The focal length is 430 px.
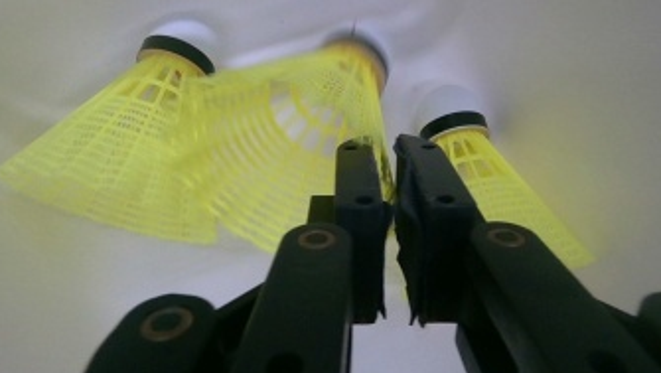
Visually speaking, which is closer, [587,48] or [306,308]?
[306,308]

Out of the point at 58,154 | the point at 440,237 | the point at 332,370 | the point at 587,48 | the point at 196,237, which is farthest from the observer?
the point at 587,48

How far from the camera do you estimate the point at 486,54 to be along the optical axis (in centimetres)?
19.3

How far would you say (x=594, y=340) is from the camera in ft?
0.169

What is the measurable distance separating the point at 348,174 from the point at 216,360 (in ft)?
0.171

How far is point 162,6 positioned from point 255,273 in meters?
0.109

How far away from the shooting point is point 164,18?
167 millimetres

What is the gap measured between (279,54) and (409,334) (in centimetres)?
13.0

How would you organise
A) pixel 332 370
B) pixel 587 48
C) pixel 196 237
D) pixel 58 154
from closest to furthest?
pixel 332 370, pixel 58 154, pixel 196 237, pixel 587 48

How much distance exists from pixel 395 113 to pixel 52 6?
0.135 meters

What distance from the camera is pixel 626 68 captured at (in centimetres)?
19.8

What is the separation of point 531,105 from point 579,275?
82 millimetres

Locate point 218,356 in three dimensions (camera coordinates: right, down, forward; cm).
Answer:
(-1.6, 2.4, 6.2)

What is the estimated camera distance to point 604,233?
193 mm

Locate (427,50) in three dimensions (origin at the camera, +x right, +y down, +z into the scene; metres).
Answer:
(0.042, -0.059, 0.182)

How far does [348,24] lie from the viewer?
180 millimetres

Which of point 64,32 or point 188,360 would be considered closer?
point 188,360

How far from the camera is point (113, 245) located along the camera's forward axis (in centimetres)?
17.6

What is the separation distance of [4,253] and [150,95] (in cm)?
10.1

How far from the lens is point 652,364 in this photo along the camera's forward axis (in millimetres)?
48

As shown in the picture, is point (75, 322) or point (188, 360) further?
point (75, 322)

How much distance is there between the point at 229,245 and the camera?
0.578 ft

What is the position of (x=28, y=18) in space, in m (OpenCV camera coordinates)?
(-0.109, -0.061, 0.161)
